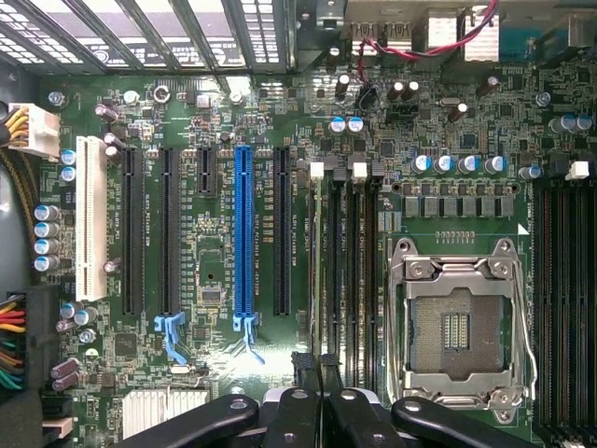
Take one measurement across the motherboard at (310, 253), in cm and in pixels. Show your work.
True span ~ 27.4 cm
Endpoints: (39, 257), (535, 251)
Span in the image = sqrt((535 - 39)**2 + (257 - 251)**2) = 496 px
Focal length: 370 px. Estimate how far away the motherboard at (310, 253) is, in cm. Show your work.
Depth = focal length * true span / span in the image = 370 * 27.4 / 496 = 20.4 cm
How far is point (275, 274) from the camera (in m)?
0.20
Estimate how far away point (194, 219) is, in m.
0.20
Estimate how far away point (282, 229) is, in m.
0.20
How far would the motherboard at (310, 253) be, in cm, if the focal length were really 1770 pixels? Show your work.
Depth = focal length * true span / span in the image = 1770 * 27.4 / 496 = 97.8 cm
